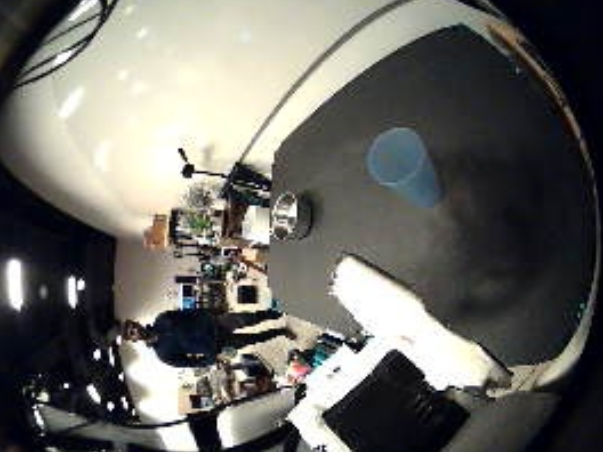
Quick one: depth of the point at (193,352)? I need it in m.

1.063 m

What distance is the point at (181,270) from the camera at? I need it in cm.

466.8 cm

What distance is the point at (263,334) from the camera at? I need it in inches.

65.1 in

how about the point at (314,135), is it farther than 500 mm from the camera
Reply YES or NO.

YES

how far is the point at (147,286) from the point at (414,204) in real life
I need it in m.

6.216 m

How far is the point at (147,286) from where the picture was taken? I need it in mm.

3828 mm

